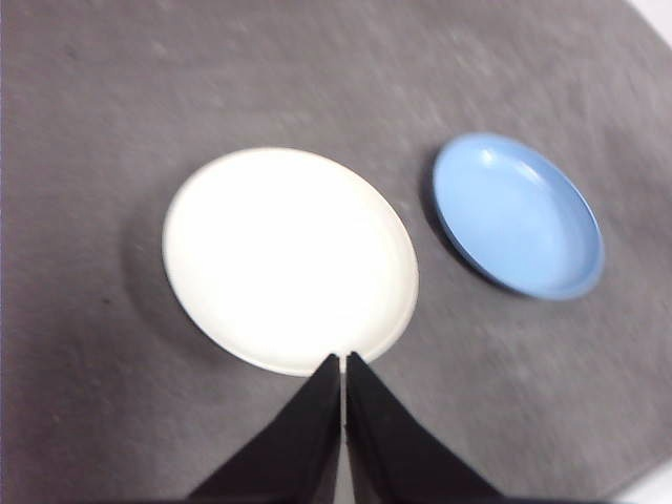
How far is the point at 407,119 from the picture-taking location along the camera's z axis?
54.3cm

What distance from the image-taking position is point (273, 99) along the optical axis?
484 millimetres

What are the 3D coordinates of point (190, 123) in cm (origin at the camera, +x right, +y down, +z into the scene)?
(-13.8, -11.7, 43.2)

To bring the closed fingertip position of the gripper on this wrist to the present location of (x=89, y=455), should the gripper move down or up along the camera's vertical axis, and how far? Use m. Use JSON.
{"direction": "down", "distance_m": 0.089}

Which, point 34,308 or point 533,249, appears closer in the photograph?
point 34,308

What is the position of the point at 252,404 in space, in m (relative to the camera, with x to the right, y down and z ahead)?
(-0.063, 0.105, 0.329)

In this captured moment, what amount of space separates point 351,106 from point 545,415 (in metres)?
0.357

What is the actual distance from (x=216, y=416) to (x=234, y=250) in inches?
5.01

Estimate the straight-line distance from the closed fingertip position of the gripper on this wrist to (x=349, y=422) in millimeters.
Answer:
17

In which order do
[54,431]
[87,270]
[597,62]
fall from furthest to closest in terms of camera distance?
[597,62]
[87,270]
[54,431]

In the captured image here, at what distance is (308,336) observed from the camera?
36.6 centimetres

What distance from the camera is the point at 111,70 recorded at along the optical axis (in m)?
0.430

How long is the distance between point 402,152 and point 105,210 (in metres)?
0.295

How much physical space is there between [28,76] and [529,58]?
0.646 m

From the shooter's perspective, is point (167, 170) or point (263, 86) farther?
point (263, 86)

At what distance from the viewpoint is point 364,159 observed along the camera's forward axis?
48.7 centimetres

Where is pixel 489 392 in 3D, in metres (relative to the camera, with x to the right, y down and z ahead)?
(0.122, 0.117, 0.400)

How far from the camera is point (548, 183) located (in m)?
0.556

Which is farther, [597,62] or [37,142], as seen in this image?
[597,62]

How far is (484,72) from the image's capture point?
65.2 centimetres

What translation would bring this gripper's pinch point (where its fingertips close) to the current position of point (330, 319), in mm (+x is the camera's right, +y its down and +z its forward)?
(-12, 24, 254)

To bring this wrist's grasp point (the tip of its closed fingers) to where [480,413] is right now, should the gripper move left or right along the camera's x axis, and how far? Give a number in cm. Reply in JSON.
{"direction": "right", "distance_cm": 10.9}

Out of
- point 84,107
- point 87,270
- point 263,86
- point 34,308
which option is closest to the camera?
point 34,308

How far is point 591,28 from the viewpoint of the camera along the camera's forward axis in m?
0.857

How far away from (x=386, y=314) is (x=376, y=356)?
3.8 cm

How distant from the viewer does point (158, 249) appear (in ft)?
1.190

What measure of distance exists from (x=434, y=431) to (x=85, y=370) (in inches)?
9.77
